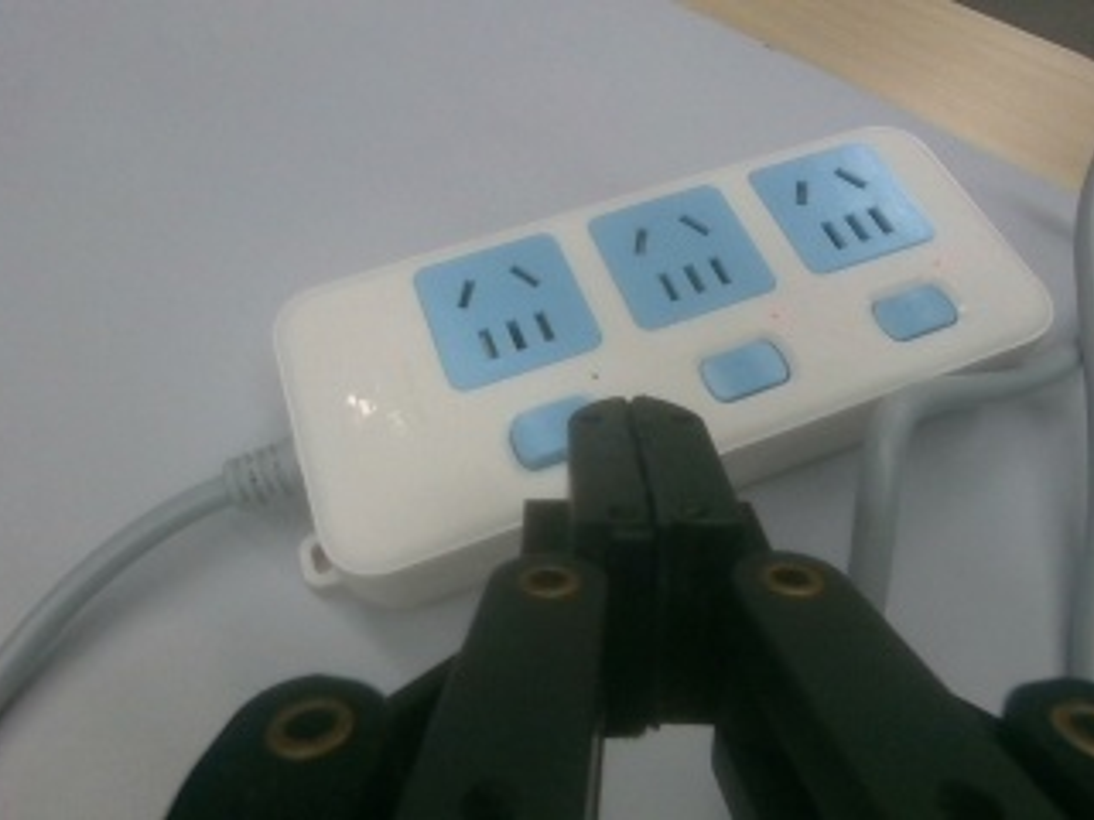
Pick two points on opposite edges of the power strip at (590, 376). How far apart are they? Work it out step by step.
Real span ~ 16.4 cm
Edges: (302, 465), (1008, 248)
Apparent span = sqrt((1008 - 302)**2 + (465 - 248)**2) = 739 px
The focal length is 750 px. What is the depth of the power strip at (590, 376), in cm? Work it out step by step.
Depth = focal length * real span / apparent span = 750 * 16.4 / 739 = 16.6 cm
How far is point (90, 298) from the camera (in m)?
0.20
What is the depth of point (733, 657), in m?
0.07
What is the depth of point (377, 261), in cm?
21.0
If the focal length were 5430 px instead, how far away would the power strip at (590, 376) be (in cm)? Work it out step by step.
Depth = focal length * real span / apparent span = 5430 * 16.4 / 739 = 120.5 cm
